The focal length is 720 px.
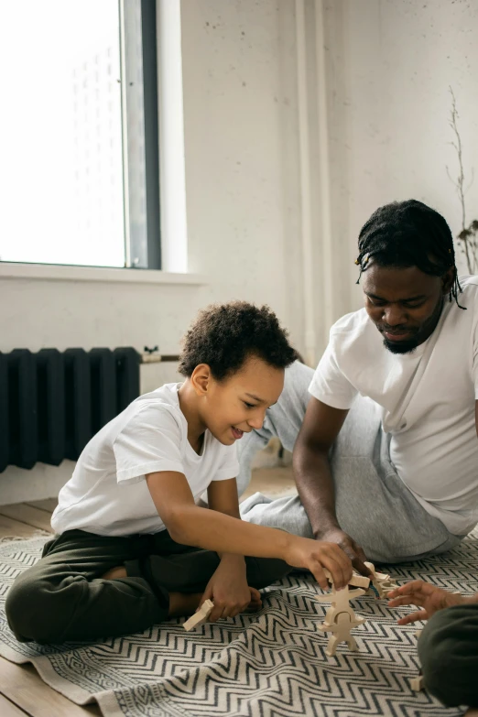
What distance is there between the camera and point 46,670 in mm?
1102

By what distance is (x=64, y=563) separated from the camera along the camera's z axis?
4.15 feet

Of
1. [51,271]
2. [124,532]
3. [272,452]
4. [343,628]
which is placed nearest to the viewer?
[343,628]

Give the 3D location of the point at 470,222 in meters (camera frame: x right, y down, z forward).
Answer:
(0.89, -0.52, 2.78)

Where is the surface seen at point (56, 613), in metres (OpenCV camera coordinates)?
(-0.29, 0.41, 1.15)

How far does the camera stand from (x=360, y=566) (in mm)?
1312

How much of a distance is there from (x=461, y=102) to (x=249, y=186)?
0.89 m

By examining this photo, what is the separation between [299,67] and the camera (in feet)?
10.1

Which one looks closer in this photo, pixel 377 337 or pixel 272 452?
pixel 377 337

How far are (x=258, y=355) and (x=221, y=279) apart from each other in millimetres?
1732

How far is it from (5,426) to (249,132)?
1.57m

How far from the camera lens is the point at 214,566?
4.47 feet

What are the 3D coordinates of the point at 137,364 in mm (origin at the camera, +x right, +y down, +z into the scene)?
(-366, 23, 2615)

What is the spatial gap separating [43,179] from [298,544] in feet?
6.53

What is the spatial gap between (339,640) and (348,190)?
2.47 m

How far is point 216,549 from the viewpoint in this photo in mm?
1159

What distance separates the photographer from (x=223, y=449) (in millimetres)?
1422

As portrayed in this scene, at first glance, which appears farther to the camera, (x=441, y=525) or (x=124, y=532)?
(x=441, y=525)

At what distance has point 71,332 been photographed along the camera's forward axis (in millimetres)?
2555

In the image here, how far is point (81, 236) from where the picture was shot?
276 centimetres

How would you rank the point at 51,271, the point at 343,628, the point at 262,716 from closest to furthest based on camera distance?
the point at 262,716 < the point at 343,628 < the point at 51,271

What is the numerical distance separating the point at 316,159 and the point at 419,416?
1.91 meters
